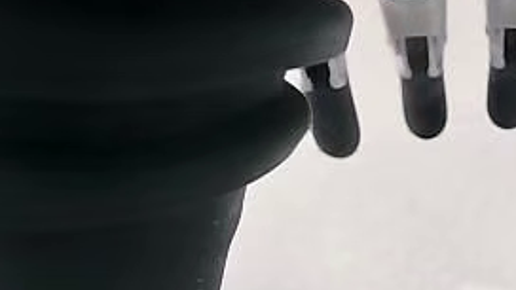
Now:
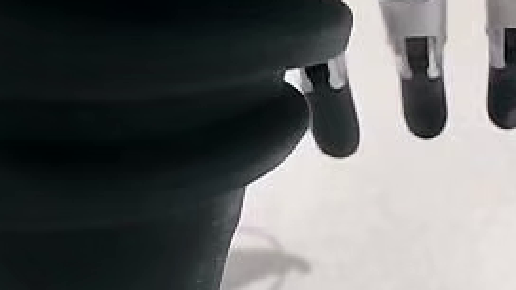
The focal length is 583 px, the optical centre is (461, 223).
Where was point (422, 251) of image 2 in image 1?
[466, 235]
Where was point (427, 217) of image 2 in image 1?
[460, 202]
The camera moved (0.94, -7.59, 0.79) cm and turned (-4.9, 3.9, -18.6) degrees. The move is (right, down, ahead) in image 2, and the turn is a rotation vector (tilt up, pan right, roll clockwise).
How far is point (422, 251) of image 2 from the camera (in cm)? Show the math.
Match in image 1: (466, 235)
Lens distortion: small
Corrected for the turn = (466, 235) rotated by (4.9, -3.9, 18.6) degrees = (431, 180)
Disparity in y = 180 - 251 = -71 px
Pixels from centre = 180 - 223 = -43 px
Depth = (focal length * move down - pixels from centre * move ahead) / disparity = (583 * (-7.59) - (-43) * 0.79) / (-71) = (-4424.97 - (-33.97)) / (-71) = -4391 / (-71) = 61.8 cm
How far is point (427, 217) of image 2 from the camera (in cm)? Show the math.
Match in image 1: (460, 202)
Lens distortion: small
Corrected for the turn = (460, 202) rotated by (4.9, -3.9, 18.6) degrees = (436, 147)
Disparity in y = 147 - 217 = -70 px
Pixels from centre = 147 - 223 = -76 px
Depth = (focal length * move down - pixels from centre * move ahead) / disparity = (583 * (-7.59) - (-76) * 0.79) / (-70) = (-4424.97 - (-60.04)) / (-70) = -4364.93 / (-70) = 62.4 cm
